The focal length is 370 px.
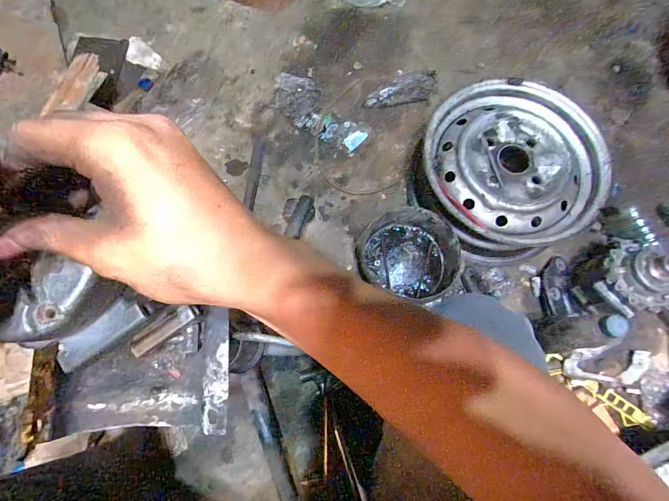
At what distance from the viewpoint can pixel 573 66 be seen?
84.7 centimetres

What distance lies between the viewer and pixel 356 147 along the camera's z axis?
850mm

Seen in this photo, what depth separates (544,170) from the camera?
2.246 feet

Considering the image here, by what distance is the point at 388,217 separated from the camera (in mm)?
790

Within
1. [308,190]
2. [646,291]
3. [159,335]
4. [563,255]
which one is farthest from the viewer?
[308,190]

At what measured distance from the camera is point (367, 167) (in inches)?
33.07

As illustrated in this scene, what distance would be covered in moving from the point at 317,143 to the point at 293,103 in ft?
0.372

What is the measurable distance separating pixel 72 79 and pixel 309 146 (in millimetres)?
496

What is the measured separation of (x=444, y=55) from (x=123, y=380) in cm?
97.2

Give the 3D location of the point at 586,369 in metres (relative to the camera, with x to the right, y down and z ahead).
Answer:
(0.472, 0.223, 0.687)

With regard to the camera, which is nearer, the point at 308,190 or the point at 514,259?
the point at 514,259

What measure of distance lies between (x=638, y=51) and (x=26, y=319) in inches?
41.44

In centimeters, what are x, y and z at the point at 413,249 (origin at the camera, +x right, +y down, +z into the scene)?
(16.6, -0.3, 76.9)

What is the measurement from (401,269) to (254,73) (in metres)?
0.596

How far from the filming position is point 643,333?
719 mm

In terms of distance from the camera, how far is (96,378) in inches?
13.12

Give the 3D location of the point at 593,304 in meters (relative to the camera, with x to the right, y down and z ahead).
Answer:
(0.474, 0.100, 0.672)

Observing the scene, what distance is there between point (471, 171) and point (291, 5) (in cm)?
65.6

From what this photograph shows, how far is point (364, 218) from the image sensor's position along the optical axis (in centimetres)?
79.9

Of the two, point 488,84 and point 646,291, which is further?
point 488,84

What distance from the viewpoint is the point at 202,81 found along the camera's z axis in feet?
2.890

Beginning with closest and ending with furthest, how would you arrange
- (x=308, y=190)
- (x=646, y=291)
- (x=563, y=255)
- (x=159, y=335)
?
(x=159, y=335) → (x=646, y=291) → (x=563, y=255) → (x=308, y=190)

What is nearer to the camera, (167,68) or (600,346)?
(600,346)
